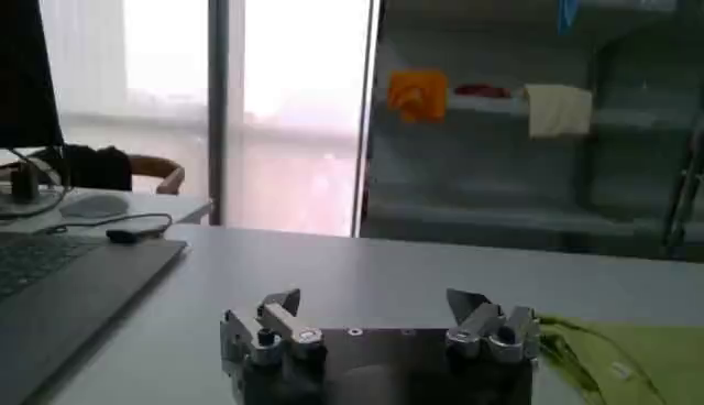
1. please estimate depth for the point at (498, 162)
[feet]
about 5.0 ft
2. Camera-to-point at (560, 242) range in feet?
about 5.2 ft
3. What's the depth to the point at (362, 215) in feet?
about 3.5 ft
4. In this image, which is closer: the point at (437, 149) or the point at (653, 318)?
the point at (653, 318)
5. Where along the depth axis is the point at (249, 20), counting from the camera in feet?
about 5.3 ft
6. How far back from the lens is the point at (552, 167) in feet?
about 5.0 ft
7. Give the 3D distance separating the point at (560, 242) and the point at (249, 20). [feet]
about 5.6 ft
